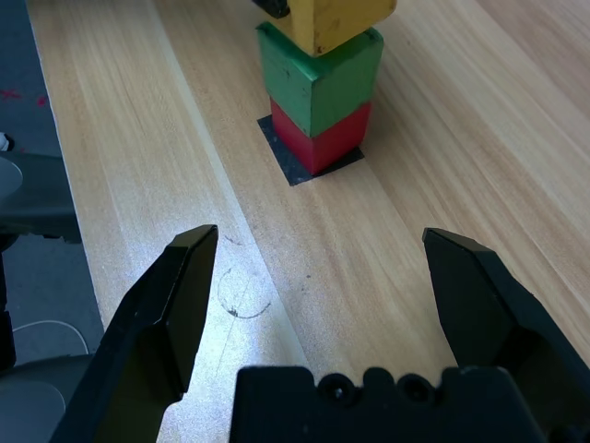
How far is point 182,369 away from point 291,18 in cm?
11.7

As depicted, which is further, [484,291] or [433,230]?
[433,230]

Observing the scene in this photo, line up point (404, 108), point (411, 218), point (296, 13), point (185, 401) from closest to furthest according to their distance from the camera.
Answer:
point (296, 13) → point (185, 401) → point (411, 218) → point (404, 108)

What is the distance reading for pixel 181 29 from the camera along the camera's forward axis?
0.868 feet

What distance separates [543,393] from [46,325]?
1057 mm

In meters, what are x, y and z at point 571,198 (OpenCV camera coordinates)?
(0.152, -0.012, 0.196)

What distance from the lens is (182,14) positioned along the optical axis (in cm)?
27.1

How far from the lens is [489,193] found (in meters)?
0.201

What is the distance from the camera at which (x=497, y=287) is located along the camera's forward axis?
0.087m

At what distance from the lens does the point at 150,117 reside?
233 mm

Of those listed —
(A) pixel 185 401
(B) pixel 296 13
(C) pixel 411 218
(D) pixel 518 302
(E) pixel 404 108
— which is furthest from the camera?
(E) pixel 404 108

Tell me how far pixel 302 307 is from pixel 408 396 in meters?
0.122

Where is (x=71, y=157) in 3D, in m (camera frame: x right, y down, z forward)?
(-0.135, -0.040, 0.223)

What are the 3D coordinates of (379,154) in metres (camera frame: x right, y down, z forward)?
(0.053, -0.040, 0.217)

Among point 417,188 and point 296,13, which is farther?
point 417,188

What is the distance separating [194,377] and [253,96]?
0.171 metres

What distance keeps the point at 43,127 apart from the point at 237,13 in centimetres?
114.0

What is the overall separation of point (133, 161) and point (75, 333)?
83.1 centimetres

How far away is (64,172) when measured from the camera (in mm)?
393

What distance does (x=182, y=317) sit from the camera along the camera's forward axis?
0.089 meters

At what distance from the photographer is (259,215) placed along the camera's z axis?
20.4 centimetres

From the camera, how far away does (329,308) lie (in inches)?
7.16
